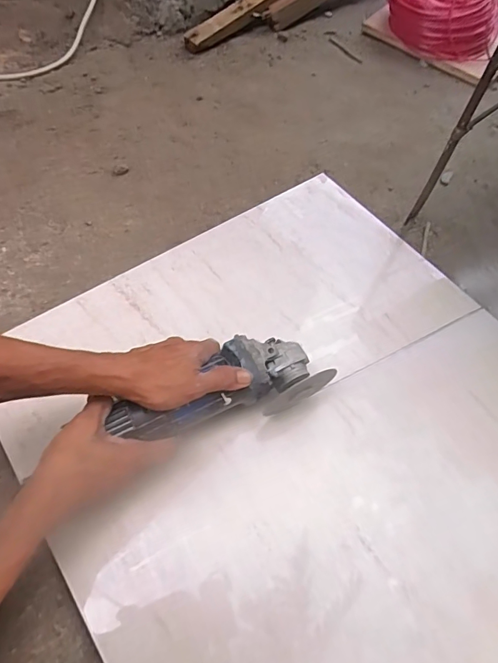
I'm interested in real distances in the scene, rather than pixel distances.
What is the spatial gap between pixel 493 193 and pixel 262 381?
0.60 m

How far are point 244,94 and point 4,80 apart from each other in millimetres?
475

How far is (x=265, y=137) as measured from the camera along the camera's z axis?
80.6 centimetres

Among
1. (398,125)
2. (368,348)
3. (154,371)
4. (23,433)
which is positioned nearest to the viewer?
(154,371)

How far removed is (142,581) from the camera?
436 mm

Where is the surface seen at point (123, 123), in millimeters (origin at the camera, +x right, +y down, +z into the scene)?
(-234, -388, 804)

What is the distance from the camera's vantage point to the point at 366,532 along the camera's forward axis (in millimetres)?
467

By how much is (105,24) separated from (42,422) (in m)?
0.93

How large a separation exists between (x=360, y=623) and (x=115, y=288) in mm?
470

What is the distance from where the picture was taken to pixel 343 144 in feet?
2.68

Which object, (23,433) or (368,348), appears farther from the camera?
(368,348)

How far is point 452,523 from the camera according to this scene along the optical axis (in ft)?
1.56

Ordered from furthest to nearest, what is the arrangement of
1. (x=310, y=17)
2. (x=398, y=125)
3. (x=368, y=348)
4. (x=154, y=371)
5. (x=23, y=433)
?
(x=310, y=17)
(x=398, y=125)
(x=368, y=348)
(x=23, y=433)
(x=154, y=371)

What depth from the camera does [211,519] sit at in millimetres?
466

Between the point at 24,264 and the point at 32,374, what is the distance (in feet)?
1.12

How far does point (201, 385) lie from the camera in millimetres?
422

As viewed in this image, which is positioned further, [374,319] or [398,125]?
[398,125]

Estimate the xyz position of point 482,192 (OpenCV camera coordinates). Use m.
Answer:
(0.410, -0.245, 0.777)

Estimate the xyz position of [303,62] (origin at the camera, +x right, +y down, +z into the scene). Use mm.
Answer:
(121, -603, 968)

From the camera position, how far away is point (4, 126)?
781 mm

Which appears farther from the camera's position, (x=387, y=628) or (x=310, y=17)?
(x=310, y=17)

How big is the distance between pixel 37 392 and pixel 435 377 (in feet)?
1.50

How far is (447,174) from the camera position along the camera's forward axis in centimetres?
78.5
